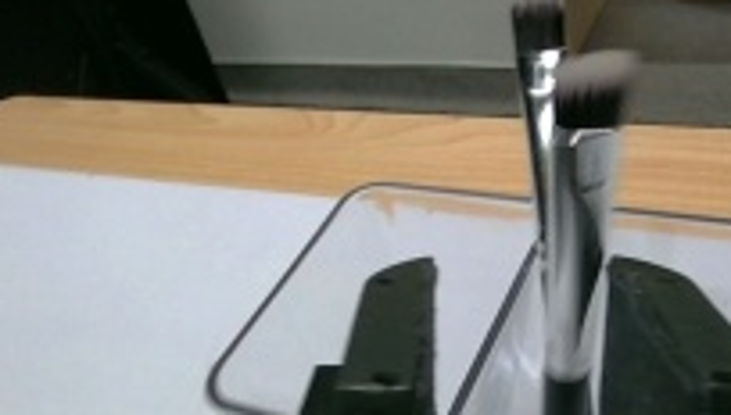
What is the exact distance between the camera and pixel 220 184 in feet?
1.38

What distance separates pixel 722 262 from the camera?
0.826 feet

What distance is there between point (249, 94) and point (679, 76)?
917 mm

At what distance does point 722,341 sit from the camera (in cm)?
7.8

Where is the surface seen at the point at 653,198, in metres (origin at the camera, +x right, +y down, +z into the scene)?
(0.121, -0.004, 0.316)

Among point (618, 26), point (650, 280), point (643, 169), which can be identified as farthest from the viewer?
point (618, 26)

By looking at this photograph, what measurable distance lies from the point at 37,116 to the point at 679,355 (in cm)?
54.6

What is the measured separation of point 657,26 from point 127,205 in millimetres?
1485

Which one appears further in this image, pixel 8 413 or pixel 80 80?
pixel 80 80

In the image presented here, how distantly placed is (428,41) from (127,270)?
1.27 metres

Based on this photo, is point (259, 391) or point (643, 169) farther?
point (643, 169)

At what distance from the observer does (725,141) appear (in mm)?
334

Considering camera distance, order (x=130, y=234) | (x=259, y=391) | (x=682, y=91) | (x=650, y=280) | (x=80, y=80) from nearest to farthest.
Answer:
(x=650, y=280), (x=259, y=391), (x=130, y=234), (x=682, y=91), (x=80, y=80)

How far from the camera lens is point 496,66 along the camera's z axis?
1524 mm

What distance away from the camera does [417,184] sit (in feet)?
1.21

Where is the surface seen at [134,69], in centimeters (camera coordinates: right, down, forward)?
(-43.0, -25.7, 155.8)

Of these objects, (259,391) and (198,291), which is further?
(198,291)

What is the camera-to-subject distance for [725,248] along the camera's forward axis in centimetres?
25.6

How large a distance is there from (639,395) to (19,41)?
1.55 metres

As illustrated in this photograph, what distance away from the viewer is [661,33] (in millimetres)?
1597

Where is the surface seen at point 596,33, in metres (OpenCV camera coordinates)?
(0.502, -0.374, 1.671)

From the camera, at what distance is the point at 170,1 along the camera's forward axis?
1519mm

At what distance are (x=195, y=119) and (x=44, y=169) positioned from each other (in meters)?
0.09
